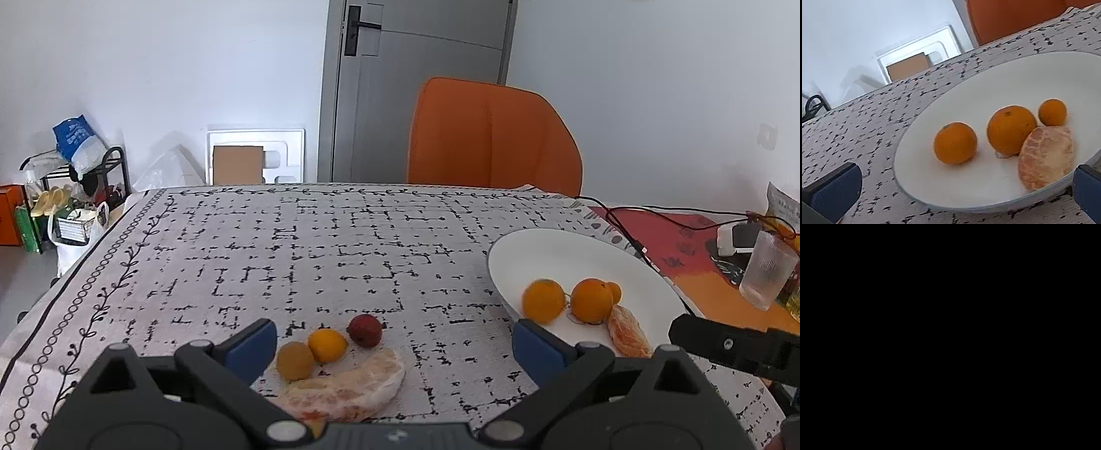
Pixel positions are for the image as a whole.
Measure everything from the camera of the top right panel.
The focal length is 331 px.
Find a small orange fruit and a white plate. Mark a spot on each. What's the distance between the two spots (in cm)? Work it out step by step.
Small orange fruit: pixel (1052, 112), depth ~ 26.9 cm
White plate: pixel (1089, 78), depth ~ 27.9 cm
Difference across the image ~ 4.7 cm
Depth difference = 27.9 - 26.9 = 1.0 cm
Straight-line distance = sqrt(difference across the image**2 + depth difference**2) = sqrt(4.7**2 + 1.0**2) = 4.8 cm
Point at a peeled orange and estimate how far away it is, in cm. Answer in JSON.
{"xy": [1047, 158], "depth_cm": 22.1}
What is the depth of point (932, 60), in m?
1.820
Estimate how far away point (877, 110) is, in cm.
50.1
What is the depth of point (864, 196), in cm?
30.9
